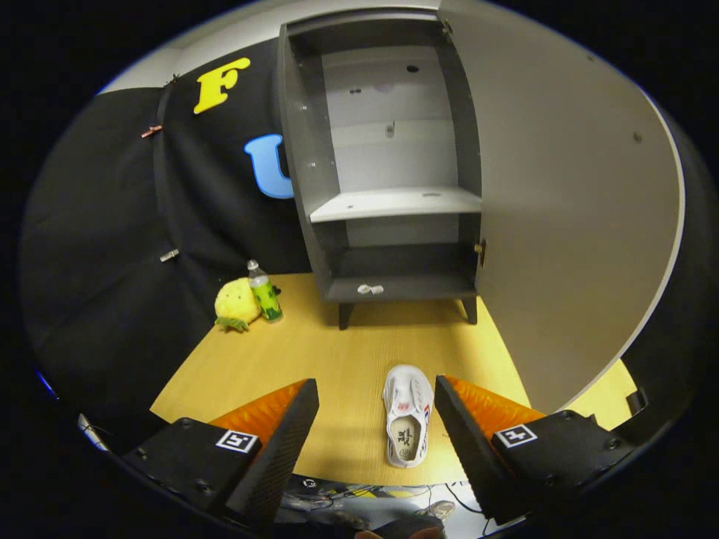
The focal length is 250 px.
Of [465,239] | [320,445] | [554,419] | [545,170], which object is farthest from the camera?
[465,239]

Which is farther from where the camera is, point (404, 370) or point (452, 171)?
point (452, 171)

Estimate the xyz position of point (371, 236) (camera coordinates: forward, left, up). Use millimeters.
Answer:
(769, -36, 121)

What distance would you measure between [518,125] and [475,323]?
0.476 m

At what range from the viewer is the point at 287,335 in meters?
0.611

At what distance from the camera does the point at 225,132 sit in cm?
68.9

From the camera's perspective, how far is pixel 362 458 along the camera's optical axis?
27.2 centimetres

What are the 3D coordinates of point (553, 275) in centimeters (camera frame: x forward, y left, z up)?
(19.8, -20.2, -0.5)

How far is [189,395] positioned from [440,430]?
22.72 inches

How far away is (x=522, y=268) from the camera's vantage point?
27.0 centimetres

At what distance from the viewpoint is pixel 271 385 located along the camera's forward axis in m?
0.451

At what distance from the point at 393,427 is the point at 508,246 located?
0.352 meters

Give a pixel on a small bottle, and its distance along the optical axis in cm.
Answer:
(264, 292), 62.4 cm

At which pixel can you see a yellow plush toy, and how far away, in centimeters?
(235, 303), 62.9 centimeters

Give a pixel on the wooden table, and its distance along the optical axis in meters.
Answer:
[340,358], 0.501 meters

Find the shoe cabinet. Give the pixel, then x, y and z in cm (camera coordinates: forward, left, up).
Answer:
(389, 173), at (64.1, -7.9, 31.2)

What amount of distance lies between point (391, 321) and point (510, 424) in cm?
52.4

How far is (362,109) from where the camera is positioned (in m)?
0.547

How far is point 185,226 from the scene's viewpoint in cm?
83.6

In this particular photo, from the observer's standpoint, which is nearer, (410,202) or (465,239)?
(410,202)

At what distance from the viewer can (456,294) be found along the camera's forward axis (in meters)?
0.472

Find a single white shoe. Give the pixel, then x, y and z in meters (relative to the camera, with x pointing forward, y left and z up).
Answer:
[408,424], at (0.287, -0.068, -0.261)
